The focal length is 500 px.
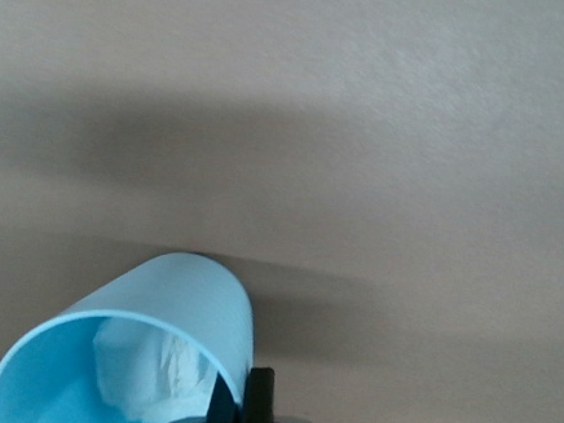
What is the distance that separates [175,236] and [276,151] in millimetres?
53

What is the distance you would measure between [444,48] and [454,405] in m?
0.146

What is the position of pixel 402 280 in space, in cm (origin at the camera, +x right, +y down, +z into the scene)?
(4.9, 2.8, 20.2)

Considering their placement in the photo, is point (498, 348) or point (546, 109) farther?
point (498, 348)

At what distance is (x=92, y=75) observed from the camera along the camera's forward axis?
19.1 centimetres

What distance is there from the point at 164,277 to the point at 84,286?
52 mm

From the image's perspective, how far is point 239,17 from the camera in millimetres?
184

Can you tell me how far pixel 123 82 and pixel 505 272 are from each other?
0.167 meters

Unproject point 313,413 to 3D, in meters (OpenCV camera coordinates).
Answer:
(0.014, 0.087, 0.216)

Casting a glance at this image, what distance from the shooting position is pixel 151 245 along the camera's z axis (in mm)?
204

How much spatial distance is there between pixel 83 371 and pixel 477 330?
0.520 feet

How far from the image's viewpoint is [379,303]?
0.672 feet

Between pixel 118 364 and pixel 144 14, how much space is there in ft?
0.449

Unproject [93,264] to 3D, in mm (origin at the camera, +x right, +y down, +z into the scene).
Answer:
(-78, 22, 207)

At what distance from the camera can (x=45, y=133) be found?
19.6cm

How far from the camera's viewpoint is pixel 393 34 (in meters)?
0.183

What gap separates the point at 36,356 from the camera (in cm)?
16.4

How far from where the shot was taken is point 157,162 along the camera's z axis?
0.197 m

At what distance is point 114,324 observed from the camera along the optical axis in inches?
8.02

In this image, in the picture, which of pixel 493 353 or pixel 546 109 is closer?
pixel 546 109
